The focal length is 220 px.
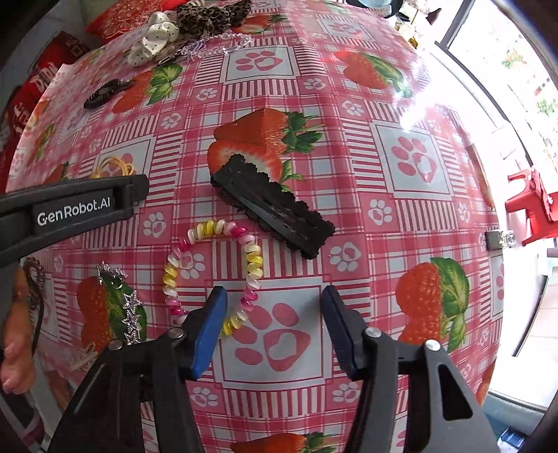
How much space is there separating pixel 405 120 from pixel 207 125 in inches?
6.89

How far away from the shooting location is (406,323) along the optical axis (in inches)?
4.67

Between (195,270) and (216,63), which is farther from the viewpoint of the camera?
(216,63)

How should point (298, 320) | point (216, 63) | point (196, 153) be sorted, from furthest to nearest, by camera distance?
point (216, 63) > point (196, 153) > point (298, 320)

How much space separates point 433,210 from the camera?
133 millimetres

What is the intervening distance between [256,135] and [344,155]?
6.5 cm

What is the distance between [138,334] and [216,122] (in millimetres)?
170

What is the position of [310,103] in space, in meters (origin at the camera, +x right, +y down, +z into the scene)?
(0.031, -0.111, 0.150)

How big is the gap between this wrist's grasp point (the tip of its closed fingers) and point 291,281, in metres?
0.015

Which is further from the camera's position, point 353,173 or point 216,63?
point 216,63

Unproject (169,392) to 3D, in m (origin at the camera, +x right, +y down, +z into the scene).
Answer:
(-0.030, 0.044, 0.044)

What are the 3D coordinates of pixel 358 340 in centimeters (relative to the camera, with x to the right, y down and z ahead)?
(3.1, 3.8, 6.8)

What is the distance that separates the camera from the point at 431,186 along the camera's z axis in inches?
5.39

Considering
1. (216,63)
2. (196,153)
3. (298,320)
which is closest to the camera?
(298,320)

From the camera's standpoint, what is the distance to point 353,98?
15.2cm

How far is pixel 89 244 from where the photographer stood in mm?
132

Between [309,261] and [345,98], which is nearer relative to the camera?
[309,261]

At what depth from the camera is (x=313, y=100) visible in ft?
0.494

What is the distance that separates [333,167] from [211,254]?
0.100m

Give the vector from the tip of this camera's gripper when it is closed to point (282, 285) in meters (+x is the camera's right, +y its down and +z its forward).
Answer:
(0.004, -0.008, -0.004)

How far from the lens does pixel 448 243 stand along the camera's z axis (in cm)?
12.9

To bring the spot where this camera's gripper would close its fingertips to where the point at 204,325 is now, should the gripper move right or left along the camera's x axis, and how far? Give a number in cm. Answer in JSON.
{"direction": "left", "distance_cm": 2.9}

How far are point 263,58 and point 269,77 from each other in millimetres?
38

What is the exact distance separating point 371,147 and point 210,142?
4.81 inches

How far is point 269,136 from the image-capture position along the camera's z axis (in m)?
0.144

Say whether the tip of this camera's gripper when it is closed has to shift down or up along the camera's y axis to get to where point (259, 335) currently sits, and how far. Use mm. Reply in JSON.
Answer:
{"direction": "down", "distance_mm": 22}

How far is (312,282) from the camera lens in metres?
0.125
